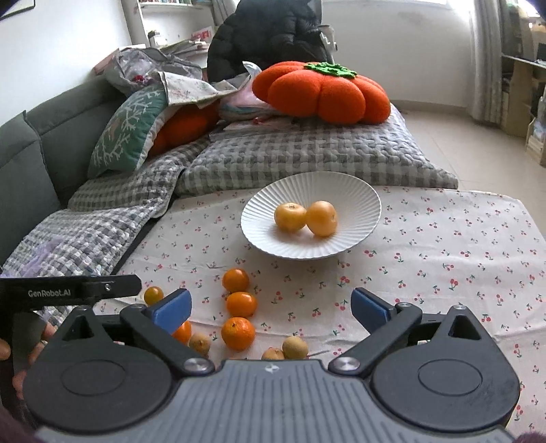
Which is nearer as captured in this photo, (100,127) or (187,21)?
(100,127)

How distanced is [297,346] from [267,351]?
31 mm

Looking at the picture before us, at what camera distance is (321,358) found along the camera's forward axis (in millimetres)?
241

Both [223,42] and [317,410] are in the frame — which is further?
[223,42]

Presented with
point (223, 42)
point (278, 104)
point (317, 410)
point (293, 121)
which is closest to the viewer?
point (317, 410)

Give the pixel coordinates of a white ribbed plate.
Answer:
(273, 201)

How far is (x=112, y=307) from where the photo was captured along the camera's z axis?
1.166 ft

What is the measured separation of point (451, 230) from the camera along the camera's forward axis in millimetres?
332

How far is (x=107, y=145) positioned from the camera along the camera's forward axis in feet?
1.952

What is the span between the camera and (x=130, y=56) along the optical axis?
82.8 centimetres

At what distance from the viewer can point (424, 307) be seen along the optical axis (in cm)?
25.6

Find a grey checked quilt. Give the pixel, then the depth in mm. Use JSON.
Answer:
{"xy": [290, 153], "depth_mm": 500}

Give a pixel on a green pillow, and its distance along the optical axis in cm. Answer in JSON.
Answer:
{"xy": [129, 129], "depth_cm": 56.4}

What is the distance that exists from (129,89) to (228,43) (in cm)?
56.9

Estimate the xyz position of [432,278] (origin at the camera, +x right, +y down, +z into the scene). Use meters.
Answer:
(0.212, 0.062, 0.281)

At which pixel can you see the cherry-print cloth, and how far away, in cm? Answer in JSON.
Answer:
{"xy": [443, 245], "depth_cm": 31.5}

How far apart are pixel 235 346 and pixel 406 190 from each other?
0.387 m

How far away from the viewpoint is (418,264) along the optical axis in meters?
0.305

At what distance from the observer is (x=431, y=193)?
39.8cm

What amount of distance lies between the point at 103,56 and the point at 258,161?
1346 millimetres

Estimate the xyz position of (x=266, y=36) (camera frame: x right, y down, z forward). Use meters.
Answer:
(-0.021, -0.981, 0.996)
